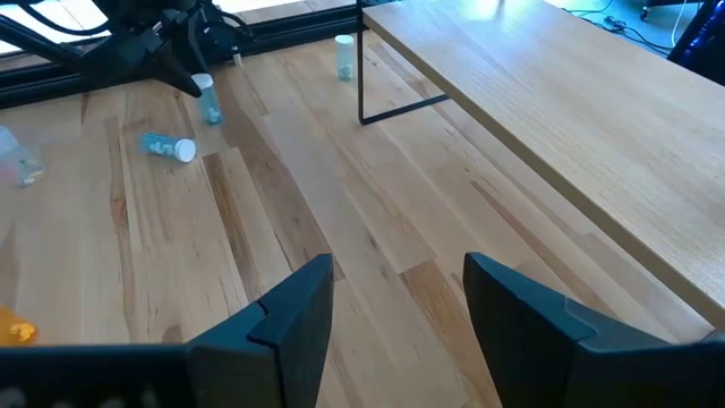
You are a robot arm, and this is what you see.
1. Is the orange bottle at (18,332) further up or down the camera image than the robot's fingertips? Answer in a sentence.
In the camera image, the orange bottle at (18,332) appears further down.
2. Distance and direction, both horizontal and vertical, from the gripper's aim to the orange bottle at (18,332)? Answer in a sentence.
Centering the claw on the orange bottle at (18,332) means moving it 291 mm left and 141 mm down.
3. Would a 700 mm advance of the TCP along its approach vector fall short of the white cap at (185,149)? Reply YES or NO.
NO.
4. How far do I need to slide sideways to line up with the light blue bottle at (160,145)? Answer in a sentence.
Lining my fingers up with the light blue bottle at (160,145) takes a sideways move of 264 mm left.
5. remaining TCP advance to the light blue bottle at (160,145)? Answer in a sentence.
Along the gripper's pointing direction, the light blue bottle at (160,145) lies ahead of the fingertips by 340 mm.
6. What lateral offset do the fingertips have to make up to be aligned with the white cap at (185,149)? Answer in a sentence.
The lateral move that lines the hand up with the white cap at (185,149) is 230 mm left.
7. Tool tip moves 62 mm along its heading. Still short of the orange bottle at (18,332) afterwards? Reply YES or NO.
YES.
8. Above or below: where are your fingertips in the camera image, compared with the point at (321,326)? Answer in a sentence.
The fingertips appear above the point at (321,326) in the camera image.
